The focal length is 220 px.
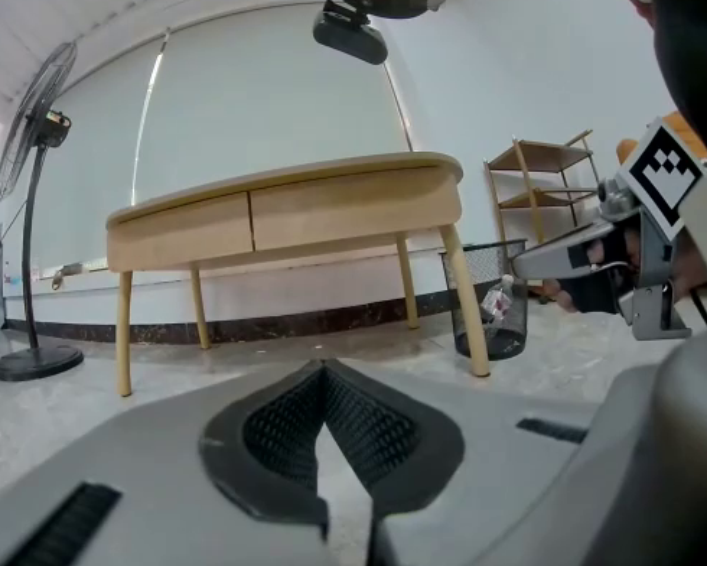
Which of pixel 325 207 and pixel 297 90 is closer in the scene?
pixel 325 207

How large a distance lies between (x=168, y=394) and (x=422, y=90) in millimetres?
1708

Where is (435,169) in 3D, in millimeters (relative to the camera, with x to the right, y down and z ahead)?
(166, -216, 386)

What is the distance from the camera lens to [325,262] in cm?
90.5

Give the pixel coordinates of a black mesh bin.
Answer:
(489, 306)

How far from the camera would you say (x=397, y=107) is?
1129 mm

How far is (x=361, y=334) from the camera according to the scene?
855mm

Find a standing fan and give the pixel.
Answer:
(29,250)

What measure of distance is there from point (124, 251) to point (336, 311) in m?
0.759

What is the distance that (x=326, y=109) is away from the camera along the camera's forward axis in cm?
104.8

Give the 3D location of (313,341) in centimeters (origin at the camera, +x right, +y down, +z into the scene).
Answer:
(-14.8, 22.7, 82.0)

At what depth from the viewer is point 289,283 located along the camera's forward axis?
0.884 m

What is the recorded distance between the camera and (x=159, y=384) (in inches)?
17.45

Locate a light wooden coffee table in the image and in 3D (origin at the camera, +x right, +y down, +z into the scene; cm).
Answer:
(286, 211), at (-12.0, -12.9, 36.4)

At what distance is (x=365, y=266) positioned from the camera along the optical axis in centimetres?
93.4

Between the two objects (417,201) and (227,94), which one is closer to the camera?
(417,201)

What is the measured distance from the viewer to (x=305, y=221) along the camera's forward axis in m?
0.370

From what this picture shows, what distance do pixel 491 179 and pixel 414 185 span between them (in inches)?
37.19

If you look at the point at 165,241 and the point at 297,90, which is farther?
the point at 297,90

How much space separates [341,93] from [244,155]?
731 millimetres
